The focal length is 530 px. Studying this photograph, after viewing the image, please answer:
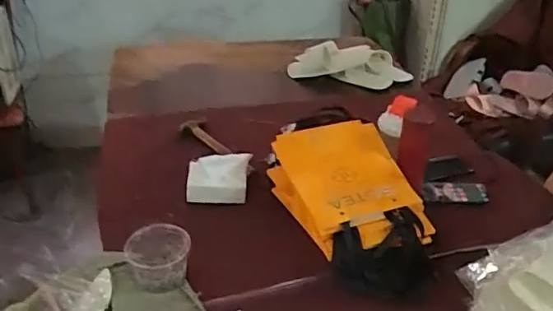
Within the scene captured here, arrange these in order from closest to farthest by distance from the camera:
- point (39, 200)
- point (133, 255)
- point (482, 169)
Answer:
point (133, 255) → point (482, 169) → point (39, 200)

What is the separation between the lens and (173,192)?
3.788 feet

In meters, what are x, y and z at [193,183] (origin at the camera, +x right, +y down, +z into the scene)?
(-0.172, 0.057, 1.110)

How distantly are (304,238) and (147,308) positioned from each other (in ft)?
1.024

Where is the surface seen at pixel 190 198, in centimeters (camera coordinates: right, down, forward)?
(-18.2, 9.1, 112.5)

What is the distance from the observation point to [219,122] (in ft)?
4.746

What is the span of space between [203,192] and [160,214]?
0.103 metres

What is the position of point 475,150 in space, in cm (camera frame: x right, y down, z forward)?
(49.6, -1.1, 133.1)

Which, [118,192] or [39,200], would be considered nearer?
[118,192]

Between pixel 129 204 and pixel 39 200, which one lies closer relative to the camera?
pixel 129 204

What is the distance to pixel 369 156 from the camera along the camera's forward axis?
1.015 meters

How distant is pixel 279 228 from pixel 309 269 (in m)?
0.131

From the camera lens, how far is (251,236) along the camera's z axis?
1065 millimetres

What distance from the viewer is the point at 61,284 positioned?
0.907m

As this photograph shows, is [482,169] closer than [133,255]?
No

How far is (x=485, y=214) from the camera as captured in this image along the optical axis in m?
1.142

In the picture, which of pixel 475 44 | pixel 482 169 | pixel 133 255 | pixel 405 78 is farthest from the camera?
pixel 475 44

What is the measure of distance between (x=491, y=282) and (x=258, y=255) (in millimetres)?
416

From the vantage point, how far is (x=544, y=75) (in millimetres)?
1897

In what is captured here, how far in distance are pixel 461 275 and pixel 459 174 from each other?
0.346 m

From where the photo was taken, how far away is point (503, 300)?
33.79 inches

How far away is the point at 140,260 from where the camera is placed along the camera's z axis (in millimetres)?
928

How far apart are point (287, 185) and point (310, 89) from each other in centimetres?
57.4
